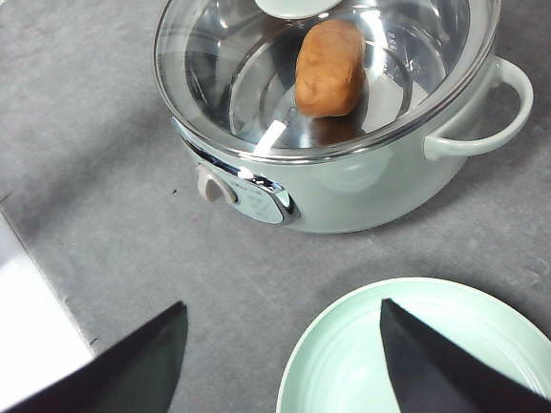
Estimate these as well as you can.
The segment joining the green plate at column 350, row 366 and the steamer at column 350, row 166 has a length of 15.9 cm.
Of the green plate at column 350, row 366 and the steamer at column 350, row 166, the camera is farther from the green plate.
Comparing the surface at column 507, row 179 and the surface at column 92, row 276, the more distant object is the surface at column 92, row 276.
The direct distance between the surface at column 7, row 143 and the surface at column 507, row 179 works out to 55.8 cm.
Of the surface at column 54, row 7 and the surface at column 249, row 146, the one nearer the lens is the surface at column 249, row 146.
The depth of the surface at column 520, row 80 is 25.9 cm.
